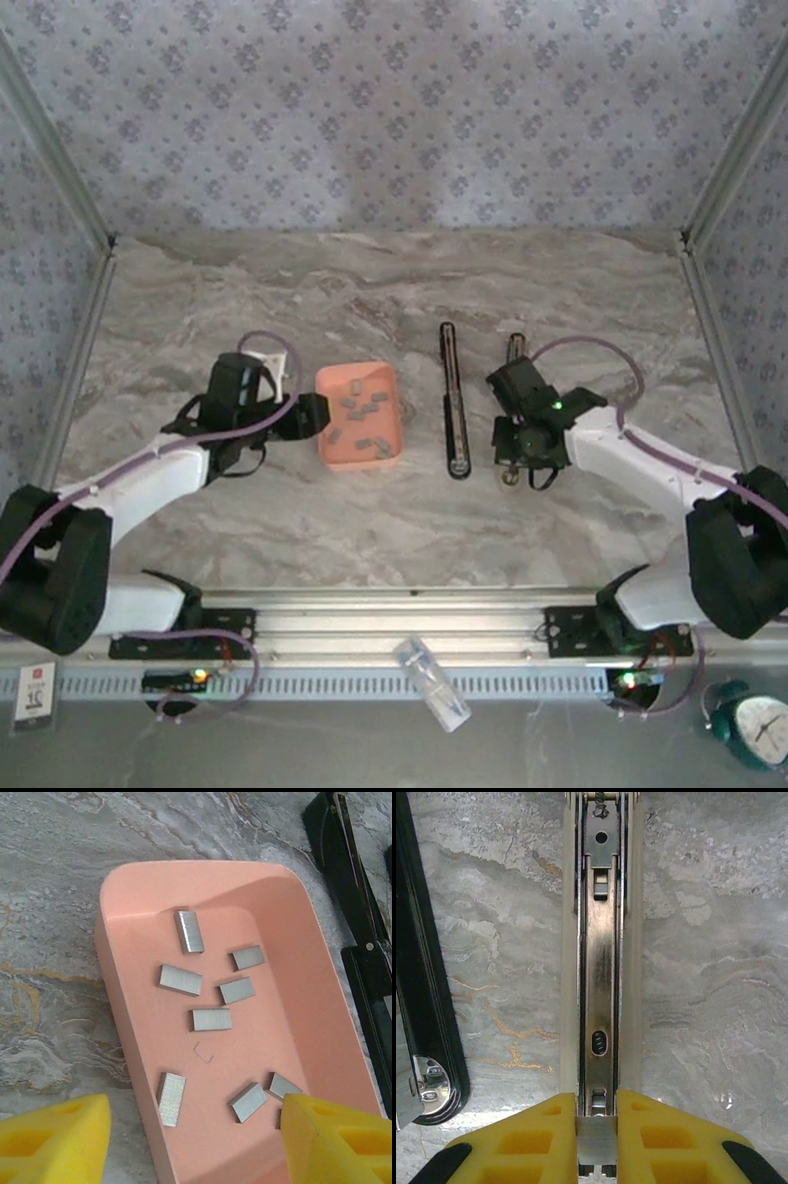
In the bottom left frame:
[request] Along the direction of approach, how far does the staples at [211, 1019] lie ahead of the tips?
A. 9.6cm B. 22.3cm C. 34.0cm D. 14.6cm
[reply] A. 9.6cm
